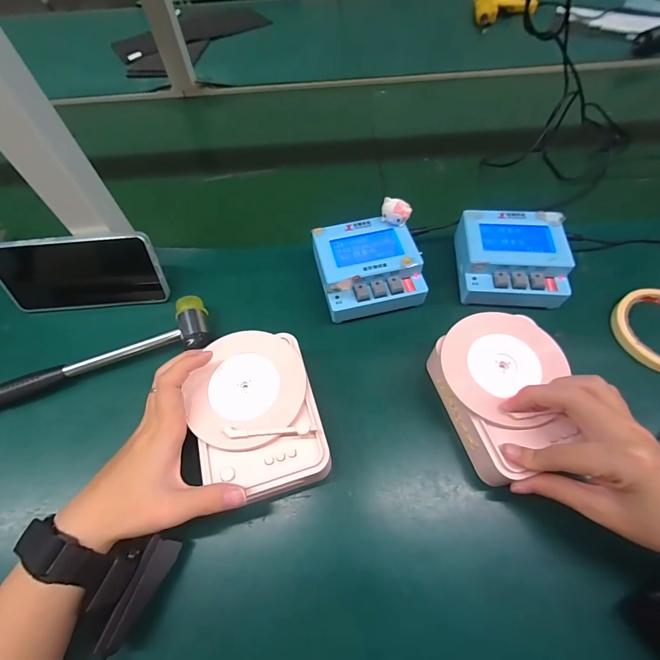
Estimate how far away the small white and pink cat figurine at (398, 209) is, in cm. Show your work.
Opposite edges: (381, 210), (412, 210)
Physical span ≈ 3.3 cm
Apparent span = 412 - 381 = 31 px
Focal length ≈ 350 px
Depth = focal length · physical span / apparent span = 350 · 3.3 / 31 = 37.3 cm
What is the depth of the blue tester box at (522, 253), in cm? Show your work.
Opposite edges: (456, 260), (574, 260)
Physical span ≈ 12.8 cm
Apparent span = 574 - 456 = 118 px
Depth = focal length · physical span / apparent span = 350 · 12.8 / 118 = 38.0 cm
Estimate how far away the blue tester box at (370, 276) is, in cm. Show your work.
Opposite edges: (319, 277), (421, 255)
Physical span ≈ 11.3 cm
Apparent span = √((421 - 319)² + (277 - 255)²) = 104 px
Depth = focal length · physical span / apparent span = 350 · 11.3 / 104 = 38.0 cm
